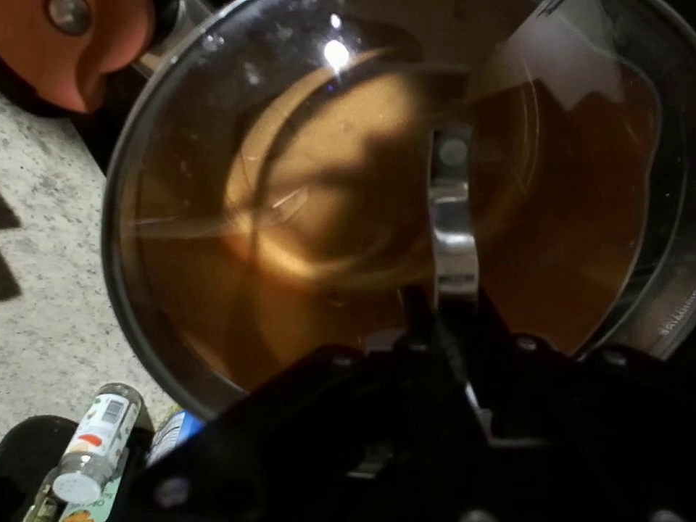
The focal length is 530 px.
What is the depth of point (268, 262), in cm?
23.5
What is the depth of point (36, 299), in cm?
46.0
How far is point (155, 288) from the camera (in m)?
0.210
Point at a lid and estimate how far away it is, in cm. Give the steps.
Pixel: (75, 488)
Edges: (52, 488), (101, 488)
Size in the image = 101 - 52 = 49 px
Physical size ~ 4.1 cm
Depth = focal length * physical size / size in the image = 530 * 4.1 / 49 = 44.3 cm
